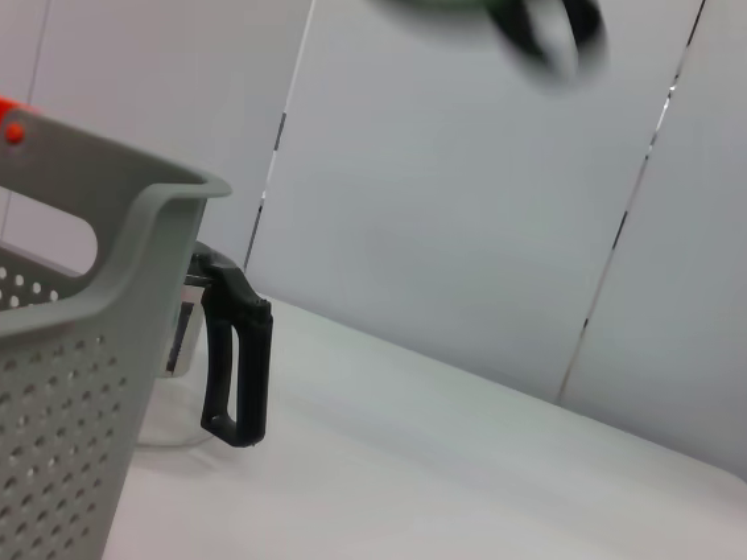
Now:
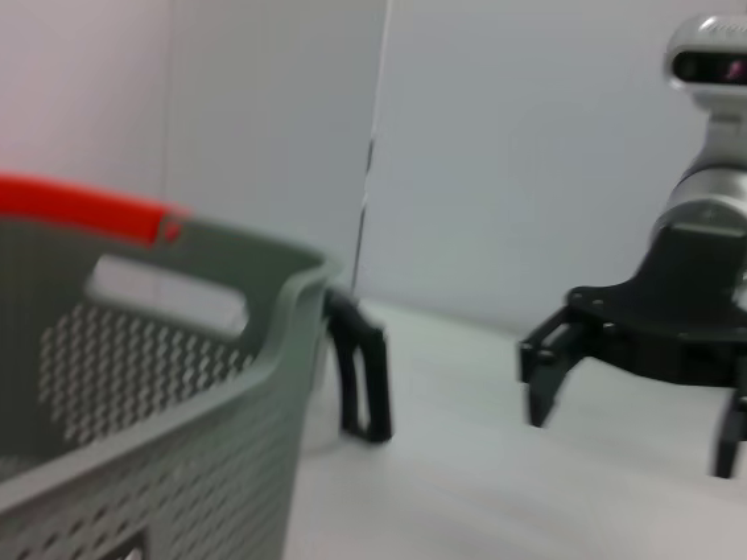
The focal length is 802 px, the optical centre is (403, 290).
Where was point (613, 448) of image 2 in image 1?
[509, 480]
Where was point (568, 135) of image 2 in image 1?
[494, 145]
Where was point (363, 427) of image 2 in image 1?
[230, 423]
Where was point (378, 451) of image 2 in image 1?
[244, 455]
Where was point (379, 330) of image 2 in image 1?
[264, 305]
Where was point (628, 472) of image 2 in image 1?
[525, 507]
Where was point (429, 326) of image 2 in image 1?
[321, 332]
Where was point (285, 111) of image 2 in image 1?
[189, 62]
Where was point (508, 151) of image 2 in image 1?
[430, 153]
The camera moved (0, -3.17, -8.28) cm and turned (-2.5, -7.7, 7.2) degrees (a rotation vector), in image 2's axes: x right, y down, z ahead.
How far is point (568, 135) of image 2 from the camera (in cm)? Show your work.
Same point in image 1: (494, 145)
Lens distortion: small
Without the rotation = (494, 145) rotated by (2.5, 7.7, -7.2) degrees = (585, 87)
Shift in y = 87 - 135 = -48 px
Pixels from centre = 87 - 290 = -203 px
Depth = (focal length * move down - pixels from centre * move ahead) / shift = (802 * (-3.17) - (-203) * (-8.28)) / (-48) = (-2542.34 - 1680.84) / (-48) = -4223.18 / (-48) = 88.0 cm
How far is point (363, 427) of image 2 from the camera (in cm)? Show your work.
Same point in image 1: (230, 423)
Lens distortion: small
Without the rotation = (230, 423) rotated by (2.5, 7.7, -7.2) degrees = (356, 399)
Shift in y = 399 - 427 = -28 px
Pixels from centre = 399 - 290 = 109 px
Depth = (focal length * move down - pixels from centre * move ahead) / shift = (802 * (-3.17) - 109 * (-8.28)) / (-28) = (-2542.34 - (-902.52)) / (-28) = -1639.82 / (-28) = 58.6 cm
